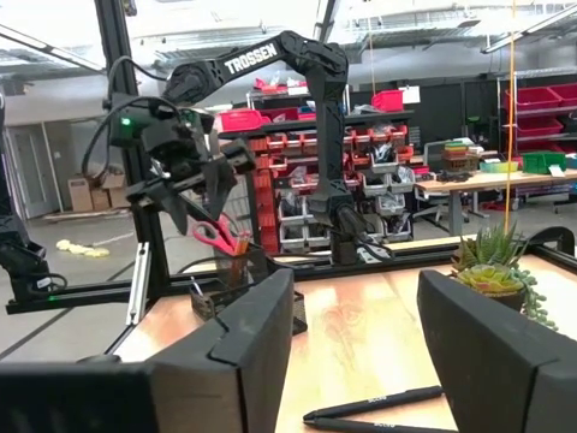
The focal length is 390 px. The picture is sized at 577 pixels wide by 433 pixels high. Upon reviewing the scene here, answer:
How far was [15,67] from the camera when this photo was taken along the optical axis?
5178 millimetres

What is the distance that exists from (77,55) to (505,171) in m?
4.964

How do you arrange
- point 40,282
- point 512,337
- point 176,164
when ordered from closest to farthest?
point 512,337 → point 176,164 → point 40,282

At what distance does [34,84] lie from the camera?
5.247 metres

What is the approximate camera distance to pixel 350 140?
229.4cm

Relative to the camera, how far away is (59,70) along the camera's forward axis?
5.226 metres

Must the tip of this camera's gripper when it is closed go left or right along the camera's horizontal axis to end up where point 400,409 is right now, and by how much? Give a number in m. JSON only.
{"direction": "right", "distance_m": 0.089}

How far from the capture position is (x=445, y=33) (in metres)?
4.885

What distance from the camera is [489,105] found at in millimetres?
4840

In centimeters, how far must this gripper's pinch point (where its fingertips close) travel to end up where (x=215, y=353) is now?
5.4

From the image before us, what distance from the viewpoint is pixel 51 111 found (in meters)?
5.288

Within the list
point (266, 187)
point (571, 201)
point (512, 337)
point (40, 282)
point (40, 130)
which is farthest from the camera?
point (40, 130)

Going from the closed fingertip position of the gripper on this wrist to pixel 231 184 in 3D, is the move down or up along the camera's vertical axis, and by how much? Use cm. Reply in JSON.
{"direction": "up", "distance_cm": 6.4}

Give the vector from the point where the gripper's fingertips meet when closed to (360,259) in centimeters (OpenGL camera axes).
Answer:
(12.2, -6.4, -64.6)

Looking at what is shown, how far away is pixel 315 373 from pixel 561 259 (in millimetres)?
514

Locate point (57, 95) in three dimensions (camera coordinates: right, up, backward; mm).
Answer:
(-2994, 1572, -5273)

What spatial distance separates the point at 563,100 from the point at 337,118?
516.1 centimetres

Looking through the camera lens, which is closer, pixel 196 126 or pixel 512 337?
pixel 512 337

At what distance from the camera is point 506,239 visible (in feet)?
1.629

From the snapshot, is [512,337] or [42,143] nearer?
[512,337]

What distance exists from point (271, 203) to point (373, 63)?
3.259 m

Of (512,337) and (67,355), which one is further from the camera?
(67,355)

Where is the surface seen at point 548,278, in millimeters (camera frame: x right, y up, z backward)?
(432, -103, -610)

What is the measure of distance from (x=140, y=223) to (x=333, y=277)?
36.7 cm

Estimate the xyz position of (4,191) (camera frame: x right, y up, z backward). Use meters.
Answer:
(-0.506, 0.044, -0.730)

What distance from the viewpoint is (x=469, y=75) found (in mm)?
4959

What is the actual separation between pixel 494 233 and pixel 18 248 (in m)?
0.801
